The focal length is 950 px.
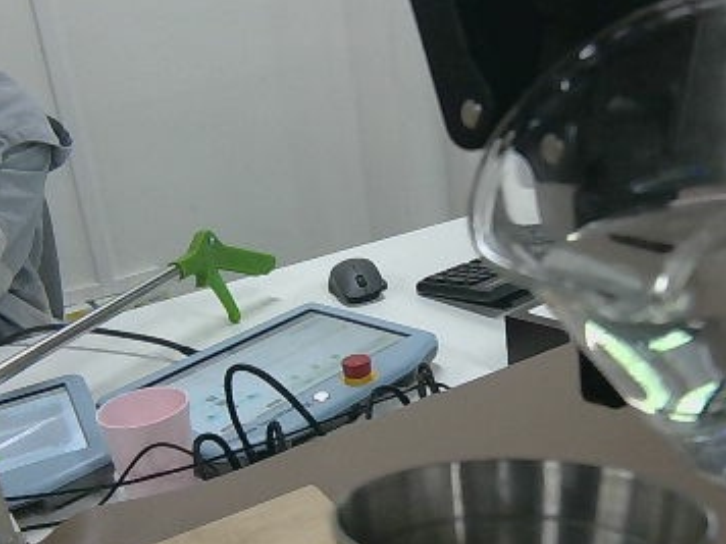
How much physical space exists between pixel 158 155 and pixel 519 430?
2095mm

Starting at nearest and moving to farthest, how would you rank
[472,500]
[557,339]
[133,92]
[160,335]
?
1. [472,500]
2. [557,339]
3. [160,335]
4. [133,92]

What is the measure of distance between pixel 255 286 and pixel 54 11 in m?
1.372

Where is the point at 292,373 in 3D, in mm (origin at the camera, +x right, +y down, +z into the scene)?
(-71, 104, 965)

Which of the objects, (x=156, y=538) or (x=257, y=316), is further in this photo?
(x=257, y=316)

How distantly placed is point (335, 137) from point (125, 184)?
24.66 inches

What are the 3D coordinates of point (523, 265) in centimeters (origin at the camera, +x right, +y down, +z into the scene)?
(2.6, -0.1, 15.0)

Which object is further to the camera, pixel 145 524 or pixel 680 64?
pixel 145 524

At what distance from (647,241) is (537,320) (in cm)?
79.5

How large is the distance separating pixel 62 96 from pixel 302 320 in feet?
5.153

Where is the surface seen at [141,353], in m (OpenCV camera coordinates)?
(-0.254, 0.095, 1.113)

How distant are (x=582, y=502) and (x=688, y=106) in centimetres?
11.0

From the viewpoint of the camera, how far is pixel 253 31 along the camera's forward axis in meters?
2.650

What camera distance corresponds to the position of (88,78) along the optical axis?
8.086ft

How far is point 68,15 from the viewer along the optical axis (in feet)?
7.913

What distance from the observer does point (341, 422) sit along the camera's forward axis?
865 mm

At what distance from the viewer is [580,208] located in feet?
0.470

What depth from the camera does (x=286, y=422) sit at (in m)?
0.846

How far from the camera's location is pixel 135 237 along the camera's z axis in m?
2.601

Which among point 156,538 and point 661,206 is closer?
point 661,206

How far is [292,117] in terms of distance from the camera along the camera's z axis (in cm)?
275.4

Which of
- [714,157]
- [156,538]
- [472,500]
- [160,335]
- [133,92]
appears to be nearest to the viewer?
[714,157]

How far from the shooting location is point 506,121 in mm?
156
